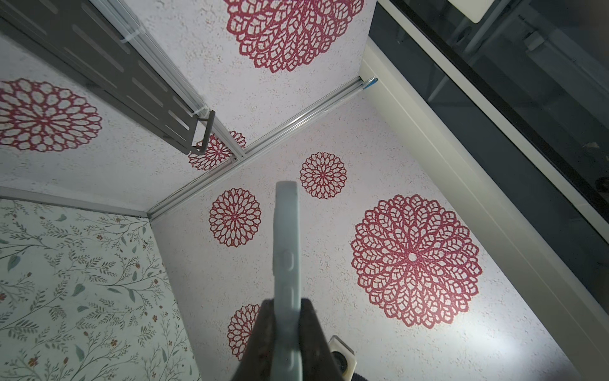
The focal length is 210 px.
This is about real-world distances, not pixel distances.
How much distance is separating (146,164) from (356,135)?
0.713 meters

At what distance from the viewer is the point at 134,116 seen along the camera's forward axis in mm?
343

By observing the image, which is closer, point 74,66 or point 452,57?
point 74,66

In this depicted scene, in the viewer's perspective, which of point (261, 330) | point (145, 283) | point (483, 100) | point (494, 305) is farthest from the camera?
point (483, 100)

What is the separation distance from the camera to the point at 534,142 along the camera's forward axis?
5.057ft

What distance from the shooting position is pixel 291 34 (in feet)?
1.693

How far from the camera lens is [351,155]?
81.0cm

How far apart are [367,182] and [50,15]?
2.568 feet

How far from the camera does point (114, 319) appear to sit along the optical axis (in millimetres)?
467

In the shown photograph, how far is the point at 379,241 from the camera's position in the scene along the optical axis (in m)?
0.743

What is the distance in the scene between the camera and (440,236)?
734 millimetres

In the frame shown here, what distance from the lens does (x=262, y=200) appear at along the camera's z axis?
0.799 meters

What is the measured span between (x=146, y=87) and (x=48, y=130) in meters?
0.228

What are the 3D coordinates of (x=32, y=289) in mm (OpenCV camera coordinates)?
(-507, 174, 353)

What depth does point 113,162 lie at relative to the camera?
52.5cm

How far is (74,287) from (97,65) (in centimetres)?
44.1

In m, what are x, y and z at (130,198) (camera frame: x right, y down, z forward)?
(-0.596, 0.027, 0.679)

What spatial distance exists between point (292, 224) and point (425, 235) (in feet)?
2.530

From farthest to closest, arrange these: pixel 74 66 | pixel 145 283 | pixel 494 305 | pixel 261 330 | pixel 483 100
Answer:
1. pixel 483 100
2. pixel 494 305
3. pixel 145 283
4. pixel 74 66
5. pixel 261 330

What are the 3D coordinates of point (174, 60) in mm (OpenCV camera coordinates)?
(-262, -245, 407)

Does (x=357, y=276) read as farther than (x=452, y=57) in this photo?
No

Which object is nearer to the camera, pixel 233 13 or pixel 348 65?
pixel 233 13

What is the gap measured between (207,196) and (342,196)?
1.703ft
